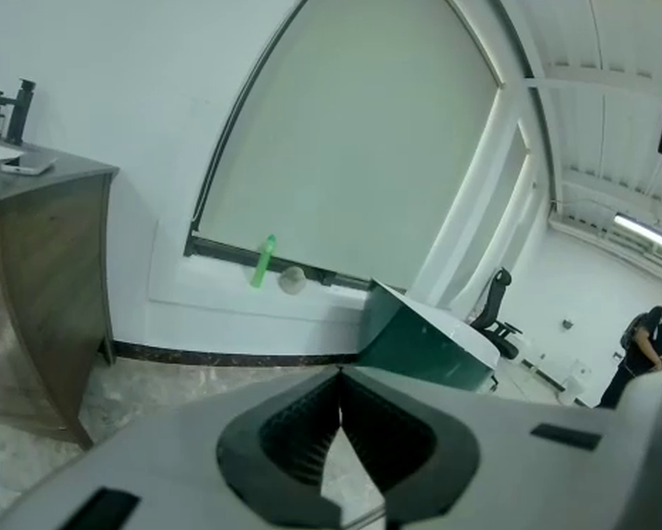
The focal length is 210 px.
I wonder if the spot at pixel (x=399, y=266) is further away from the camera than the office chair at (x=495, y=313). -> no
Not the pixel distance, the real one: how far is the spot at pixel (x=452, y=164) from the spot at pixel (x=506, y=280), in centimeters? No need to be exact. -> 159
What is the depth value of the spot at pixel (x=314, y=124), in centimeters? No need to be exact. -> 83
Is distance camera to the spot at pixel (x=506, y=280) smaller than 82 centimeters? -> no
